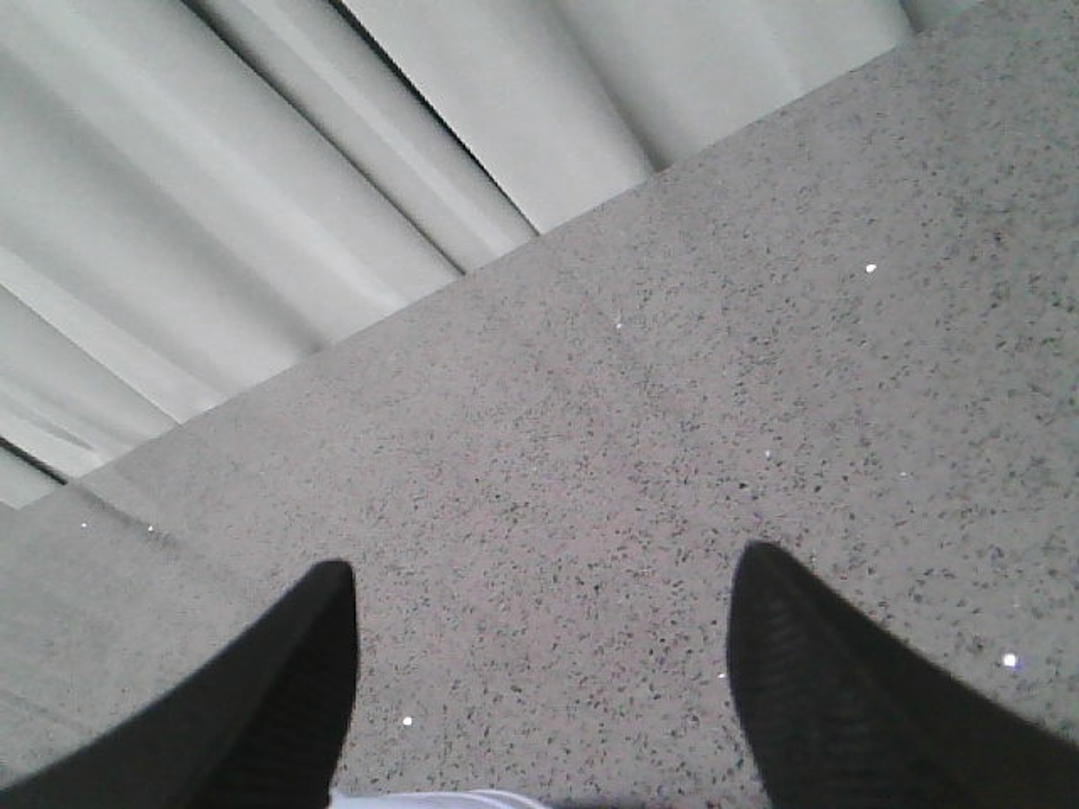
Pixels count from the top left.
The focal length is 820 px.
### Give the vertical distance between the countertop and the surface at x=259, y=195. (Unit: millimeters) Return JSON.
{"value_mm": 132}

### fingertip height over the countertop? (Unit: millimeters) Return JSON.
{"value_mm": 160}

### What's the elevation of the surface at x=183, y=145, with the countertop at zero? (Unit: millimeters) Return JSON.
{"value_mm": 188}

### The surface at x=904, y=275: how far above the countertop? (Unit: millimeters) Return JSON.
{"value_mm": 0}

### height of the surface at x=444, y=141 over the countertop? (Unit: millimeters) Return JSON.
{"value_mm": 92}

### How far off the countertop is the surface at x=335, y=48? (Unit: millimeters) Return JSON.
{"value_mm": 178}

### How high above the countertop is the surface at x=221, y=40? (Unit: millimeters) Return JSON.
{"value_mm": 221}

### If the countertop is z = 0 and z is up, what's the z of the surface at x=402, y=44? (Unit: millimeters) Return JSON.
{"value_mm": 157}

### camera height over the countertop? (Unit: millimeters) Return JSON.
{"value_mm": 242}

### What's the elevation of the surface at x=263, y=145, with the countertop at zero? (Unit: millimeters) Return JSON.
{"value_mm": 158}

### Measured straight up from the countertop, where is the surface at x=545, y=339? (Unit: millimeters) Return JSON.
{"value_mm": 0}

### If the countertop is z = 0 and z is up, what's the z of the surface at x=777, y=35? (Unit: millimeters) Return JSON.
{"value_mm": 39}

